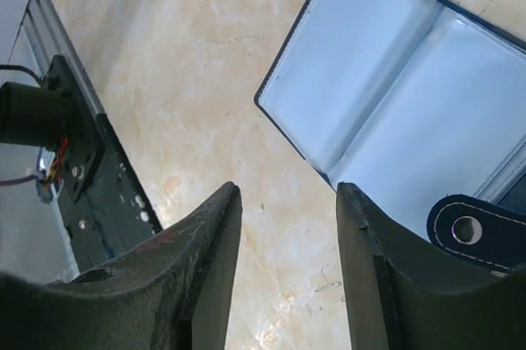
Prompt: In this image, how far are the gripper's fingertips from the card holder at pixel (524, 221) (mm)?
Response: 77 millimeters

